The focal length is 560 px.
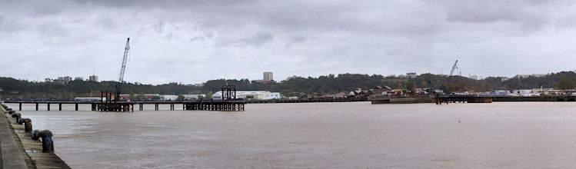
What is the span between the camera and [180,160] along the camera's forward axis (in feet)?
85.6

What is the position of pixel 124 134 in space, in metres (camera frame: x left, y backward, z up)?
(12.64, -43.59, -3.91)

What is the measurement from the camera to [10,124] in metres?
34.3

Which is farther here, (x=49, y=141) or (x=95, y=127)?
(x=95, y=127)

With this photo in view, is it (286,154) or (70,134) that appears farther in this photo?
(70,134)

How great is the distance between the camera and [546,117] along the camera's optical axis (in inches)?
2835

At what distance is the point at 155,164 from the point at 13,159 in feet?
29.1

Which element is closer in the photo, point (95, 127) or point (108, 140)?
point (108, 140)

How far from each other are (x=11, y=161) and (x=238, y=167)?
9.87 metres

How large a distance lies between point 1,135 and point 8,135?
41cm

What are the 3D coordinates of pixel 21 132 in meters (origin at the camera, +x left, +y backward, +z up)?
(14.43, -30.41, -2.60)

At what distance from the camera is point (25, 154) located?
1928cm

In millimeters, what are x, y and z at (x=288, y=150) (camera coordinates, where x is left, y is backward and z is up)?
(0, -30562, -3616)

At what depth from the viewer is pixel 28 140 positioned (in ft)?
85.7

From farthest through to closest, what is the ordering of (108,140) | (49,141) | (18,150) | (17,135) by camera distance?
(108,140), (17,135), (49,141), (18,150)

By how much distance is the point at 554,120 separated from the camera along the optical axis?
208 feet

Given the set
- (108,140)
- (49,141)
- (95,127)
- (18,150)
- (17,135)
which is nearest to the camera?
(18,150)

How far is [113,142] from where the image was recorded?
3606 cm

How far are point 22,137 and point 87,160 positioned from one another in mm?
3627

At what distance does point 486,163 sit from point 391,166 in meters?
4.40

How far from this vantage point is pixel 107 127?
5478cm

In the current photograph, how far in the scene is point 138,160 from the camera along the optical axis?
26.0m

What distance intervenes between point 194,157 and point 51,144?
7.13 metres
